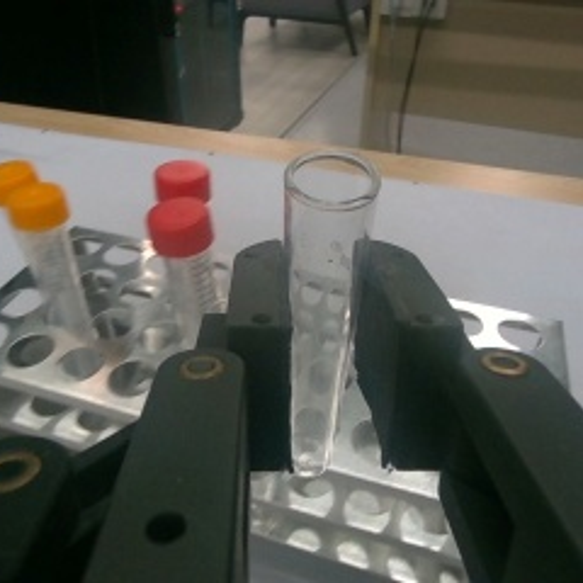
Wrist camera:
Q: If the robot turned its wrist camera as little as possible so that the red cap @ [178, 214] ended up dead centre, would it turn left or right?
A: left
Q: If the red cap @ [178, 214] were pushed sideways until it fit snugly against the orange cap @ [35, 202], which way would it travel in the photo, right or left?
A: left
Q: The orange cap @ [35, 202] sits toward which compass direction, west or east, if this photo was taken with the camera level and looking north?
A: west
